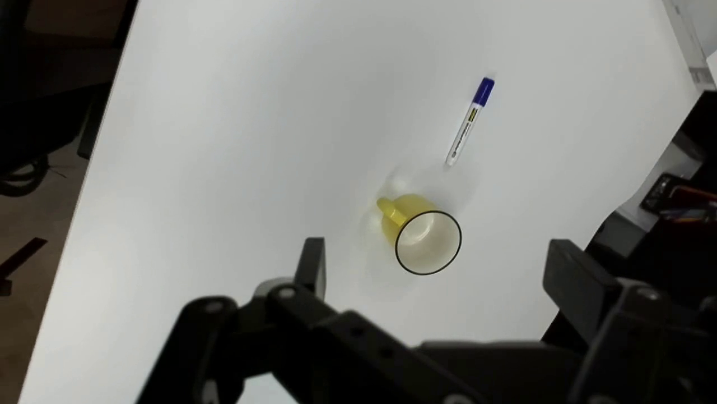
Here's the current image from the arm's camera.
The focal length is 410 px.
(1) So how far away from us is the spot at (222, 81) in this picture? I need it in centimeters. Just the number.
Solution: 50.8
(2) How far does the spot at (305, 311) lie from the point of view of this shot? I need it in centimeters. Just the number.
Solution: 10.7
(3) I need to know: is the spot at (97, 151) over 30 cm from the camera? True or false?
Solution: true
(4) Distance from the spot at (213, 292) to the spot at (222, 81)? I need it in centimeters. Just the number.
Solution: 29.9
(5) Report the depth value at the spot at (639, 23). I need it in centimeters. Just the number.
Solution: 61.3
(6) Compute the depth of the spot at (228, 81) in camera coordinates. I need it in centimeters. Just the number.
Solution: 50.9
